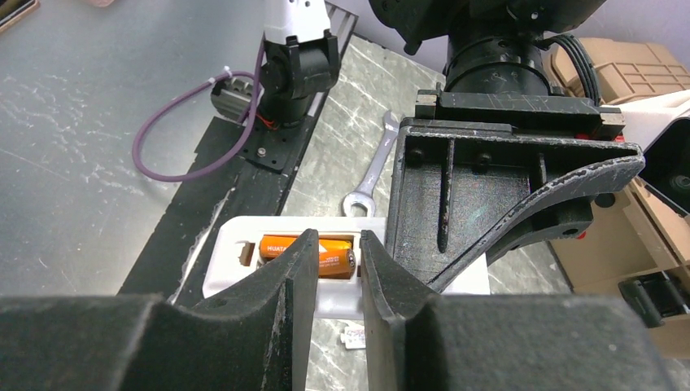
The camera sees the remote at x=229, y=270 at a depth of 16.6 cm.
Looking at pixel x=126, y=75 and pixel x=209, y=254, what sits nearer the lens is pixel x=209, y=254.
The camera sees pixel x=351, y=349 at a depth of 41.3 cm.
Of pixel x=181, y=37 and pixel x=417, y=253, the one with the larger depth is pixel x=181, y=37.
Relative to the camera, pixel x=252, y=25 sits at a depth of 59.1 cm.
The estimated depth of pixel x=236, y=22 from the camera is 58.2 cm.
